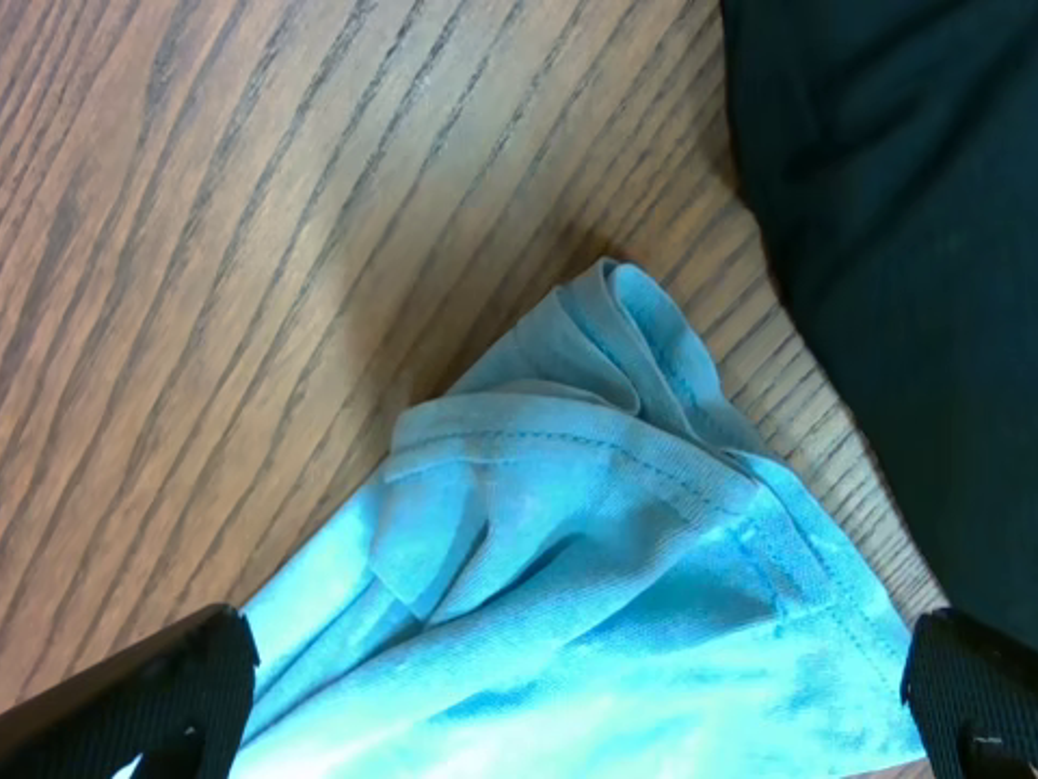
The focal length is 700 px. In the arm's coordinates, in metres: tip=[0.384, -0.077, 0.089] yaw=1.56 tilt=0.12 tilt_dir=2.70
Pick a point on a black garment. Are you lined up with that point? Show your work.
Black garment: at (1006, 152)
Where the gripper would land: (565, 450)
Offset right in the image ≈ 0.104 m
Offset up in the image ≈ 0.064 m
Image right, in the arm's axes = (cos(yaw), sin(yaw)) = (cos(1.56), sin(1.56)) = (0.011, 1.000)
Image up, in the arm's axes = (-sin(yaw), cos(yaw)) = (-1.000, 0.011)
Move = offset right * image right + offset up * image up = 0.104 * (0.011, 1.000) + 0.064 * (-1.000, 0.011) = (-0.063, 0.105) m
New position = tip + move = (0.384, -0.077) + (-0.063, 0.105) = (0.321, 0.028) m
Distance to move = sqrt((-0.063)^2 + 0.105^2) = 0.122 m
Lined up (within 0.02 m)? 0.122 >= 0.02, so no
